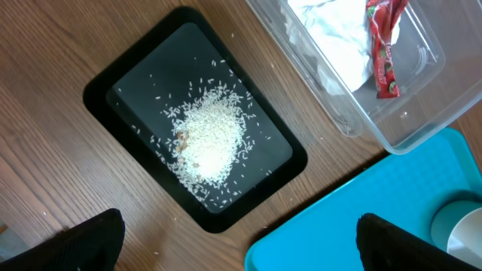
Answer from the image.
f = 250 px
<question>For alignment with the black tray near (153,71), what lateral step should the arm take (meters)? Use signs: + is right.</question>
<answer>-0.126</answer>
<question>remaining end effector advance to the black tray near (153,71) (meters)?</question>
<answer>0.277</answer>
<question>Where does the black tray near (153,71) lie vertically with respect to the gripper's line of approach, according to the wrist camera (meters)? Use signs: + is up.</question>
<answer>0.003</answer>
